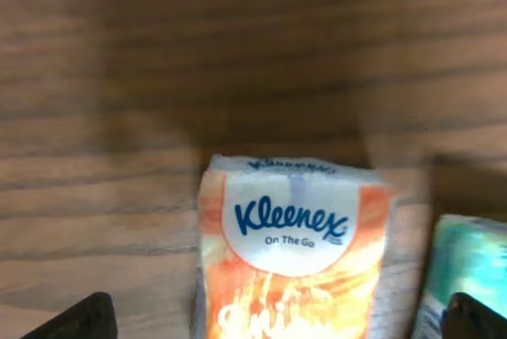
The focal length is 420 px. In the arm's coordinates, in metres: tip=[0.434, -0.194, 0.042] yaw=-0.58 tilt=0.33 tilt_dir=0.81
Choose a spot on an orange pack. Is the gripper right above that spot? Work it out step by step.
Orange pack: pixel (293, 212)
Spot straight below the gripper: (268, 290)
Error right in the picture: about 0.007 m
Error up in the picture: about 0.021 m
Picture right, in the arm's axes = (cos(yaw), sin(yaw)) = (cos(-0.58), sin(-0.58)) = (0.836, -0.548)
Picture up, in the arm's axes = (-sin(yaw), cos(yaw)) = (0.548, 0.836)
Move = error right * picture right + error up * picture up = 0.007 * (0.836, -0.548) + 0.021 * (0.548, 0.836) = (0.017, 0.014) m
Goal = tip + move = (0.434, -0.194) + (0.017, 0.014) = (0.451, -0.180) m
Length of the move = sqrt(0.017^2 + 0.014^2) = 0.022 m
Lined up (within 0.02 m)? 0.022 >= 0.02, so no
